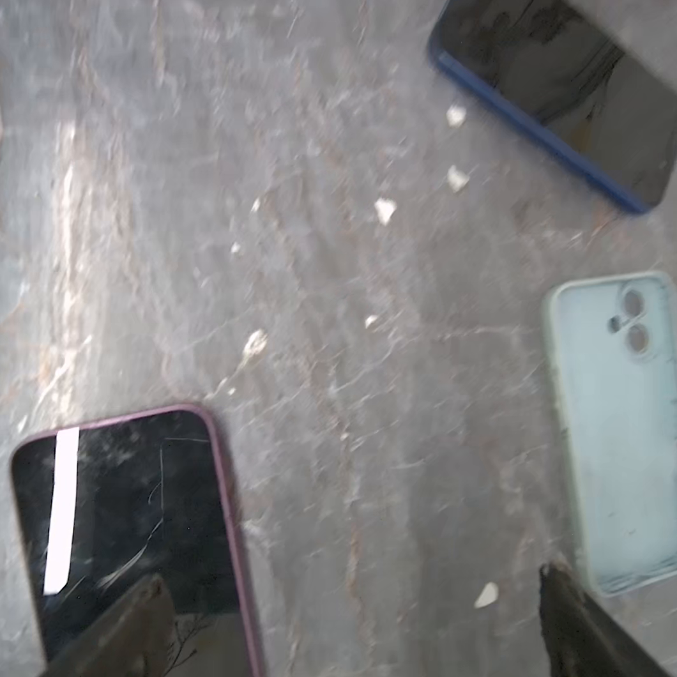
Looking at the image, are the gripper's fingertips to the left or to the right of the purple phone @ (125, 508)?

right

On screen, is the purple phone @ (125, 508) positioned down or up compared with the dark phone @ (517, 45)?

down

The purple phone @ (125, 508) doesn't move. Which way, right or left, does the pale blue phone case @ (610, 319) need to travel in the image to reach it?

left

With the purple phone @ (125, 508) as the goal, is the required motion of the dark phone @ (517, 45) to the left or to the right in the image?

left

